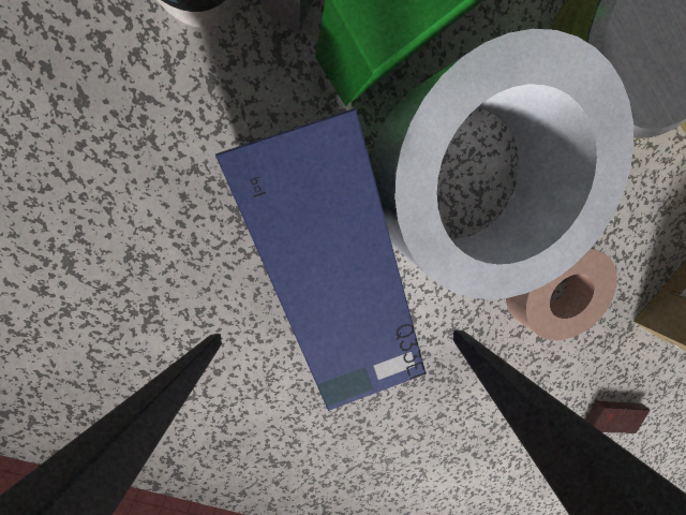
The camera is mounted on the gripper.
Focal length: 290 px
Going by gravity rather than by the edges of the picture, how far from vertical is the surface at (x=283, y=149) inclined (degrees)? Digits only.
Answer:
90
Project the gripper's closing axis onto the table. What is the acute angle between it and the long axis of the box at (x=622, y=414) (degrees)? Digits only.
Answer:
12
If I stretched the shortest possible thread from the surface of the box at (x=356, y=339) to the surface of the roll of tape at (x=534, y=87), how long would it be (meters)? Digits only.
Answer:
0.006
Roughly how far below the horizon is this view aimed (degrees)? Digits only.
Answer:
70
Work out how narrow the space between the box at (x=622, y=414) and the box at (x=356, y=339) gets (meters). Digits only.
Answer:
0.212
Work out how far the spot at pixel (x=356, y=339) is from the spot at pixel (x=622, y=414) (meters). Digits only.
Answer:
0.283
